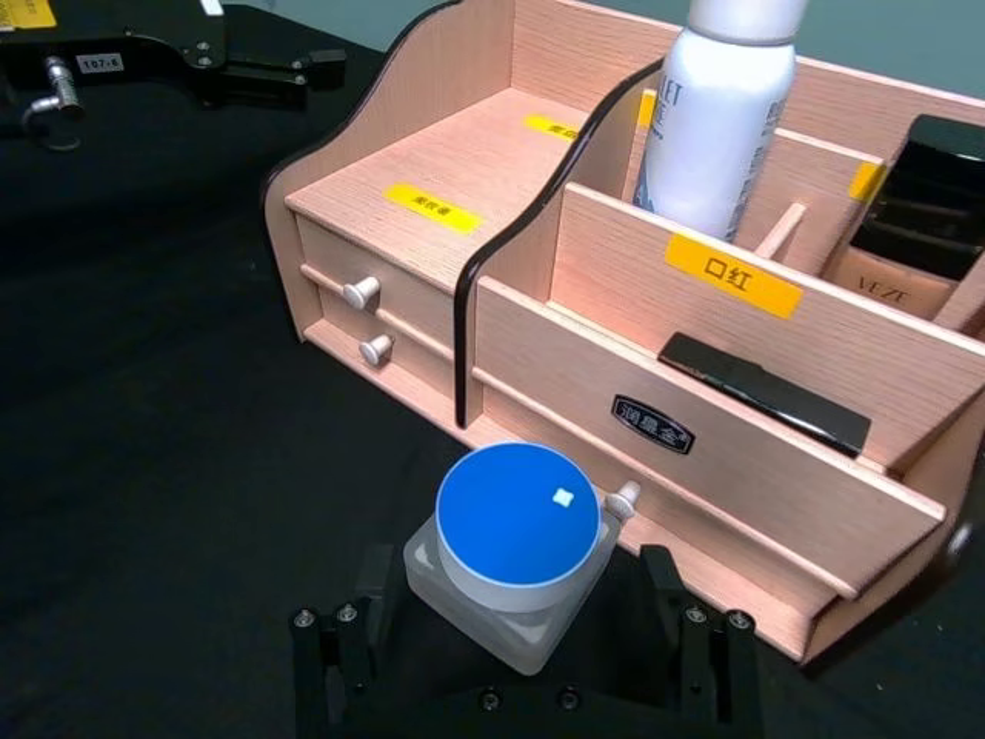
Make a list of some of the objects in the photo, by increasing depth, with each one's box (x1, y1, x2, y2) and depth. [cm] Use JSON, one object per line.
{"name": "white spray bottle", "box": [634, 0, 808, 240], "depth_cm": 19.5}
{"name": "wooden desktop organizer", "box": [265, 0, 985, 660], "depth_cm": 25.2}

